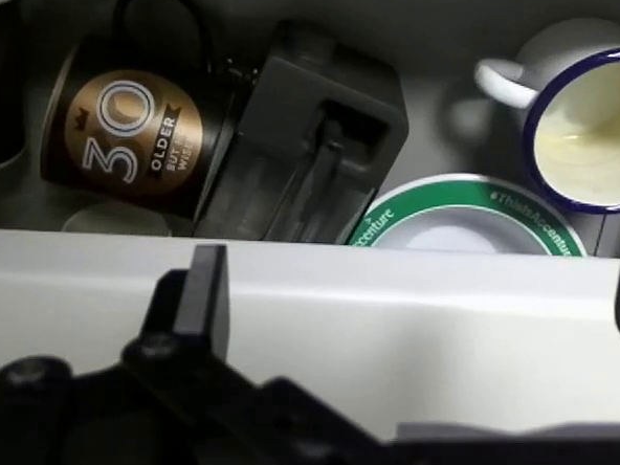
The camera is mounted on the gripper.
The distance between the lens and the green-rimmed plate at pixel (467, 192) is 436mm.
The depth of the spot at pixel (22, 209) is 490mm.
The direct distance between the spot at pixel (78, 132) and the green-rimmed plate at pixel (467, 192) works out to 229mm.
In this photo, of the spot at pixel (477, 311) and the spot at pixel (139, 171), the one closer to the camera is the spot at pixel (477, 311).
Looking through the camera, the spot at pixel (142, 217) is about 460mm away.
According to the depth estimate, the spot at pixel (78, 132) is 373mm from the camera.
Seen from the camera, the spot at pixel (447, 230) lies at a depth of 455mm.
